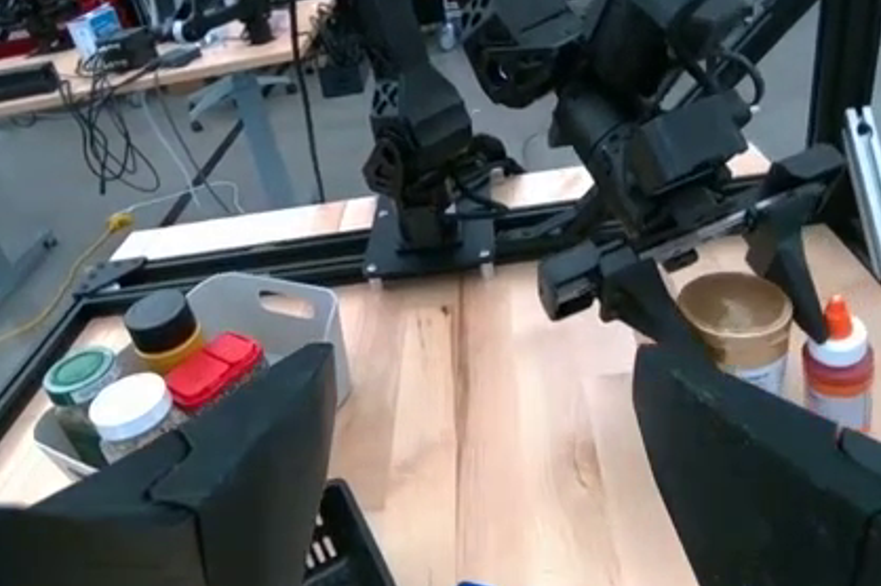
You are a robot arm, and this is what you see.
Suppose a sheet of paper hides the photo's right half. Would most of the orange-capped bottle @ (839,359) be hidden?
yes
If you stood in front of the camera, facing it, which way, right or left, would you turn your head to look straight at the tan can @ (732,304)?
left
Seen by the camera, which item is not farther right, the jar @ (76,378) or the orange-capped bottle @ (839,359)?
the jar
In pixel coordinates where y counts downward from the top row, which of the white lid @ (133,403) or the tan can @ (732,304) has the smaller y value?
the tan can
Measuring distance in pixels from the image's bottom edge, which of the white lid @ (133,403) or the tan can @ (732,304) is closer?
the white lid
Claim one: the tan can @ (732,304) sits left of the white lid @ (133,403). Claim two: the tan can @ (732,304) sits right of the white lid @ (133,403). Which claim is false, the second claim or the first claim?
the first claim
